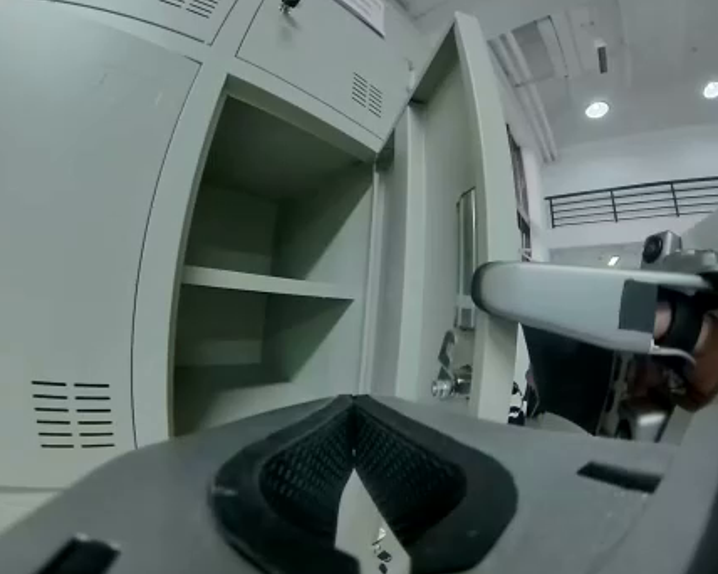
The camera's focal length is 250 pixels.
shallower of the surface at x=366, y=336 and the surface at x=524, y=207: The surface at x=366, y=336
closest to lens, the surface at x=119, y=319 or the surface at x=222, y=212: The surface at x=119, y=319
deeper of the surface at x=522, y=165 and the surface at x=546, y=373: The surface at x=522, y=165
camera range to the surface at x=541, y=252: 5076 mm
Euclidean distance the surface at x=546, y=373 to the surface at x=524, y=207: 6052 mm
